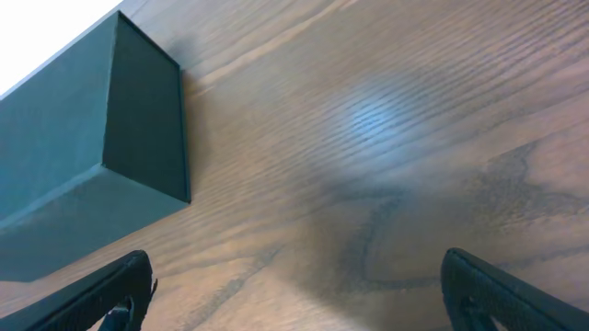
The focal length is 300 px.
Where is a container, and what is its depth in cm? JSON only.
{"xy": [83, 157], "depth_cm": 19.4}
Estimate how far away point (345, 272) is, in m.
0.173
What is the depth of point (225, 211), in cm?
23.0
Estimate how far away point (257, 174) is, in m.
0.231
